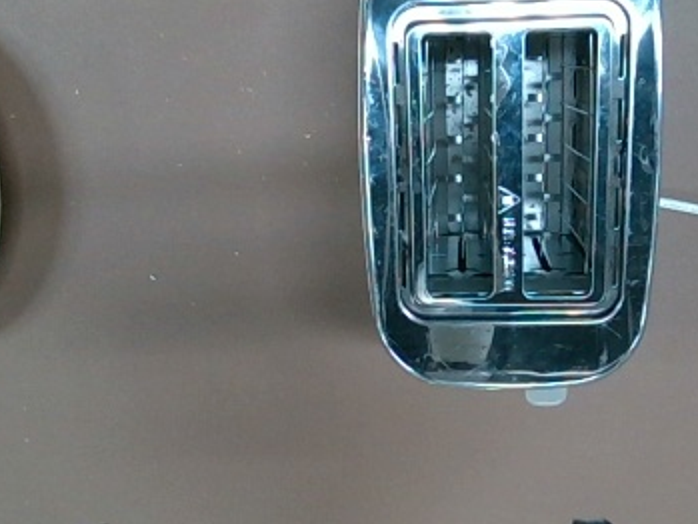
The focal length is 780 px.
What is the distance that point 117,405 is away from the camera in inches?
26.35

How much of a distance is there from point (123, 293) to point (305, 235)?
161mm

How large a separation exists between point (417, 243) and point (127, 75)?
0.305m

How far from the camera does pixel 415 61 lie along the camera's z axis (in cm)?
39.0

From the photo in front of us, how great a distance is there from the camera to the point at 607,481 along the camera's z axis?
0.625 meters

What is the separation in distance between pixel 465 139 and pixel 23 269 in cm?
38.7

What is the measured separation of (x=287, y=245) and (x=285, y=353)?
0.091 metres

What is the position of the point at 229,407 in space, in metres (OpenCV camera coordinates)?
(-0.100, 0.121, 0.655)

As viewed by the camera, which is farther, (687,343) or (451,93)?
(687,343)

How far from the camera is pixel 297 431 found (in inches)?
25.67

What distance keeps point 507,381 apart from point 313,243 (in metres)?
0.232

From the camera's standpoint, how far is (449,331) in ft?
1.384

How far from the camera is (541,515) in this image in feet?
2.103

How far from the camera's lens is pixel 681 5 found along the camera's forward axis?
0.528 metres

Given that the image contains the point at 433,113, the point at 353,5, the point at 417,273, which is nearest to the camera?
the point at 417,273

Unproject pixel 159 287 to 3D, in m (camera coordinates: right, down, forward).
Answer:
(-0.153, 0.020, 0.637)

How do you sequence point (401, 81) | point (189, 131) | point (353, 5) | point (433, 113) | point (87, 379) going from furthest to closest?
point (87, 379) > point (189, 131) > point (353, 5) > point (433, 113) > point (401, 81)

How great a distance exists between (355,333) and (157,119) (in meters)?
0.227

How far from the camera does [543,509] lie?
25.17 inches

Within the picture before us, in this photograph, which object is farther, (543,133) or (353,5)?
(353,5)

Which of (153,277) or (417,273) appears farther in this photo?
(153,277)

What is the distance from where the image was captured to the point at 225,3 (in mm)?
573

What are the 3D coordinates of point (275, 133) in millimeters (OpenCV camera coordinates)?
(-56, -98, 592)
